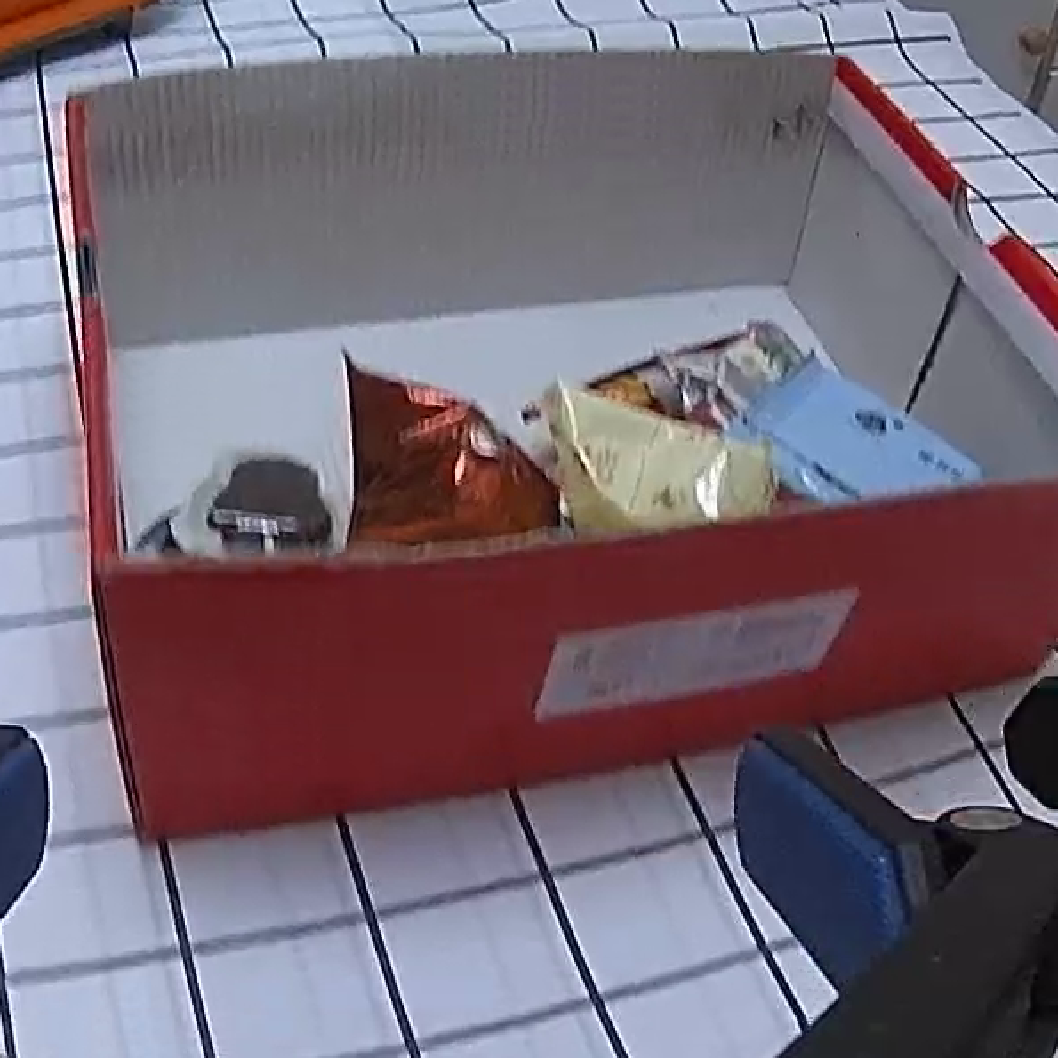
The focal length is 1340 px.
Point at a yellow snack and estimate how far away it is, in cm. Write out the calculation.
Position in the image: (630, 468)
Edge pixels: (555, 463), (750, 442)
Size in the image = sqrt((750 - 555)^2 + (463 - 442)^2) = 196 px
Actual size: about 5.6 cm
Depth = focal length * actual size / size in the image = 1340 * 5.6 / 196 = 38.3 cm
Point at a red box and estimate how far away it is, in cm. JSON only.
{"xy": [491, 226], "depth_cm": 48.4}
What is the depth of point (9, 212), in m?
0.549
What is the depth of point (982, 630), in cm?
35.1
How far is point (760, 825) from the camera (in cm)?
13.2
